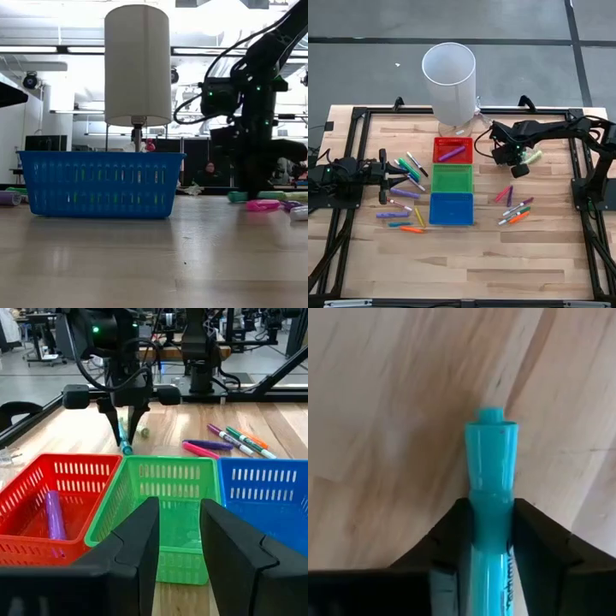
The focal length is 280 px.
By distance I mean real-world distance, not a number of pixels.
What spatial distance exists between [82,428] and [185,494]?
326mm

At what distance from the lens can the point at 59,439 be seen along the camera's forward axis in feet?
1.81

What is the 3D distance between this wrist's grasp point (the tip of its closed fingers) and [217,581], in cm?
3.0

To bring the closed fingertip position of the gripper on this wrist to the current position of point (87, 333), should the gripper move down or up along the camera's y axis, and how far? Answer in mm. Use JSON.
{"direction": "up", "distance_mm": 182}

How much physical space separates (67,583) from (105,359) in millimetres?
406

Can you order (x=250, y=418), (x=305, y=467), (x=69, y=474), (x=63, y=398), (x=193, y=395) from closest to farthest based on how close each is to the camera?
1. (x=305, y=467)
2. (x=69, y=474)
3. (x=63, y=398)
4. (x=250, y=418)
5. (x=193, y=395)

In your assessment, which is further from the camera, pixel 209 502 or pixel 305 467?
pixel 305 467

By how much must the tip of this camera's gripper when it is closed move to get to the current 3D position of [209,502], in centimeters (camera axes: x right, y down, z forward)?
(0.8, -0.5, -0.8)

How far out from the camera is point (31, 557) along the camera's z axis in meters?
0.26

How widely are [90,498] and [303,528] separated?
26.2 centimetres

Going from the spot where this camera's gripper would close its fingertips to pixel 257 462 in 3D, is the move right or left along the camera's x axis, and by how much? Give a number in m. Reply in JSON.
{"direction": "right", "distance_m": 0.112}

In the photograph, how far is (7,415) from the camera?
2.031ft

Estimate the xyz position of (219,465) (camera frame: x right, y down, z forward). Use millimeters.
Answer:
(77, 5, 325)

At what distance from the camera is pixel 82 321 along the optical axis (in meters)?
0.34

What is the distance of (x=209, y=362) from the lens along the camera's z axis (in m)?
0.67

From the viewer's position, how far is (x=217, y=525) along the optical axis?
83 mm

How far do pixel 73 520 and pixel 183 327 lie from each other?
54.4cm

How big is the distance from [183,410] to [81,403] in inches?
11.76

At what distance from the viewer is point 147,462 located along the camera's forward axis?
348 millimetres

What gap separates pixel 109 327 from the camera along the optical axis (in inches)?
14.63

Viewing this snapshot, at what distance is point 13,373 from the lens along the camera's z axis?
402.9cm

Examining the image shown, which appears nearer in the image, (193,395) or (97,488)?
(97,488)

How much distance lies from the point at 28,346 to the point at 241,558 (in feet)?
16.07

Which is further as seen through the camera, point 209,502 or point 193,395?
point 193,395

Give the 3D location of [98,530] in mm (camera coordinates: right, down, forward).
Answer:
(-49, 61, 247)

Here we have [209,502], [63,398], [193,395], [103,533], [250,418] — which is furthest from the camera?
[193,395]

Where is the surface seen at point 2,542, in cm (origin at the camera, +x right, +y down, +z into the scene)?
(-13.8, 7.3, 25.1)
